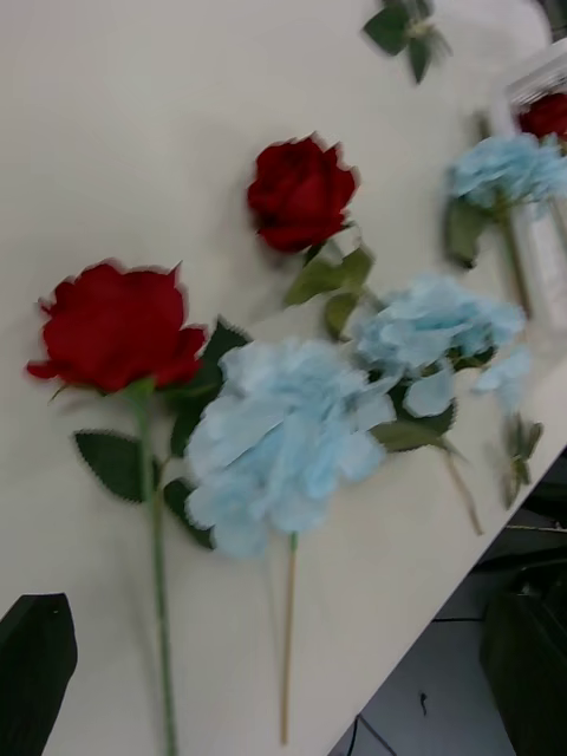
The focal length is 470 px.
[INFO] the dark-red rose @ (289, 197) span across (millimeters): 85
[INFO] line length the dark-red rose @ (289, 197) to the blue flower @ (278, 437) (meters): 0.17
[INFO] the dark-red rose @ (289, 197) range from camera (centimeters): 31
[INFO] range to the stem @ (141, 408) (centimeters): 26
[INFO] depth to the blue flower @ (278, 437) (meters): 0.25
